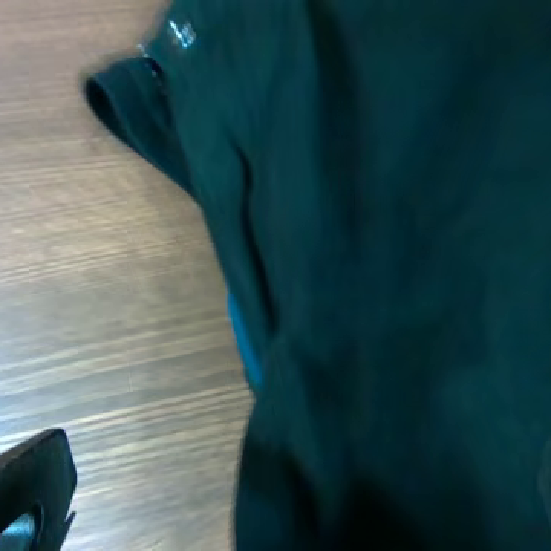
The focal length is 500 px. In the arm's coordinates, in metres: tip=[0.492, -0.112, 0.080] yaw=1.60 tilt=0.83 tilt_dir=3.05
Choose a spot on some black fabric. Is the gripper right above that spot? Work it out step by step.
Black fabric: pixel (501, 175)
Going straight down, the gripper lands at: (289, 465)
Gap right in the picture ≈ 0.078 m
Gap up in the picture ≈ 0.105 m
Picture right, in the arm's axes = (cos(yaw), sin(yaw)) = (cos(1.60), sin(1.60)) = (-0.029, 1.000)
Picture up, in the arm's axes = (-sin(yaw), cos(yaw)) = (-1.000, -0.029)
Move = gap right * picture right + gap up * picture up = 0.078 * (-0.029, 1.000) + 0.105 * (-1.000, -0.029) = (-0.107, 0.075) m
Goal = tip + move = (0.492, -0.112) + (-0.107, 0.075) = (0.385, -0.037) m
Length of the move = sqrt((-0.107)^2 + 0.075^2) = 0.131 m
Lined up (within 0.02 m)? 0.131 >= 0.02, so no
